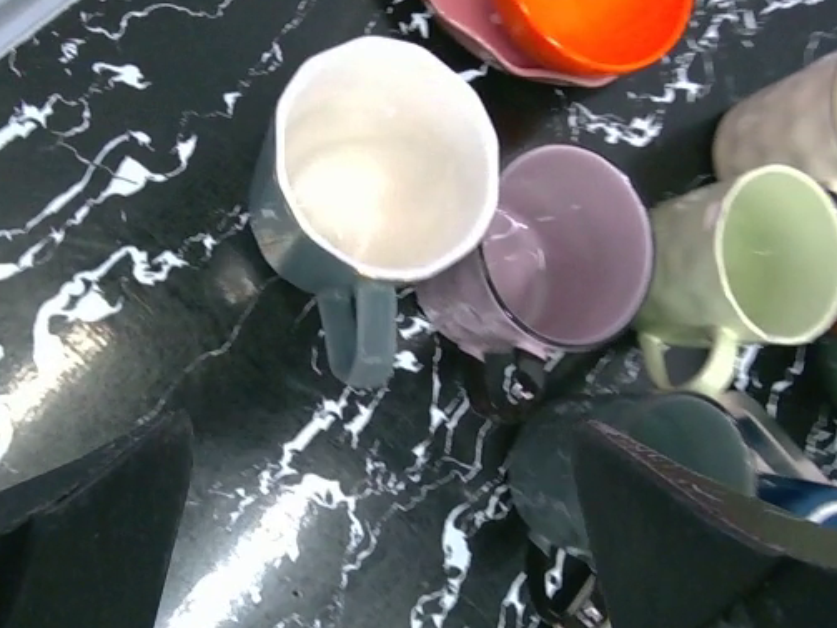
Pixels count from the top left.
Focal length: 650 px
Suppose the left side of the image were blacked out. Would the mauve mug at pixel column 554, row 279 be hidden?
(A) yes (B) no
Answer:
B
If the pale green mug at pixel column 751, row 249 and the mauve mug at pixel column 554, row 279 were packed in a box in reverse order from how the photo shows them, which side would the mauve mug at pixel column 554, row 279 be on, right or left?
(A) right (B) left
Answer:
A
